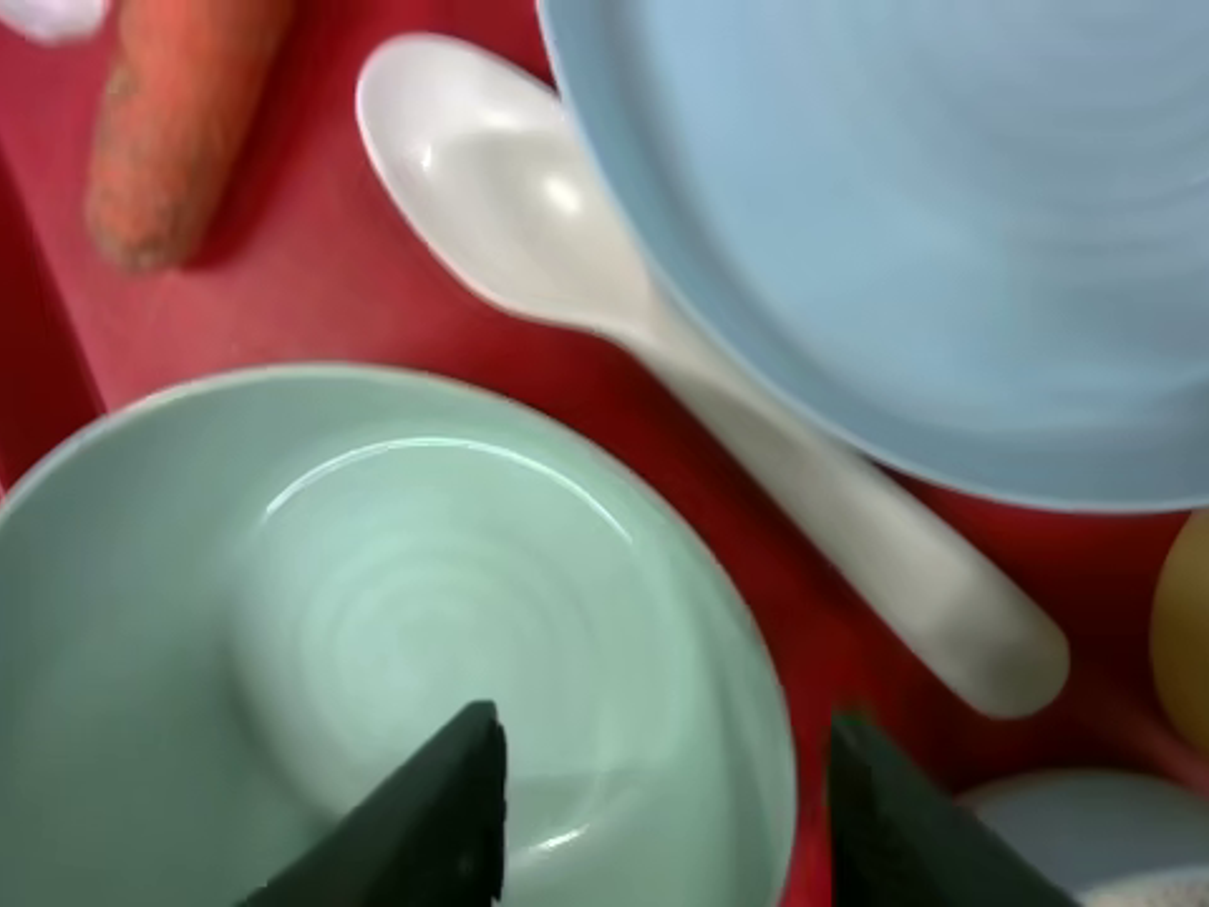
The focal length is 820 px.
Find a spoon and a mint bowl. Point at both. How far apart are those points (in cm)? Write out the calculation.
Spoon: at (696, 391), depth ≈ 13.7 cm
Mint bowl: at (164, 628), depth ≈ 13.1 cm
Gap in the image plane ≈ 9.4 cm
Depth gap = 13.7 - 13.1 = 0.6 cm
Total distance = √(gap in the image plane² + depth gap²) = √(9.4² + 0.6²) = 9.4 cm
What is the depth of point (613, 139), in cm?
12.4
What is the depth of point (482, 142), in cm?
12.8
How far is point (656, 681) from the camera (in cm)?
13.8
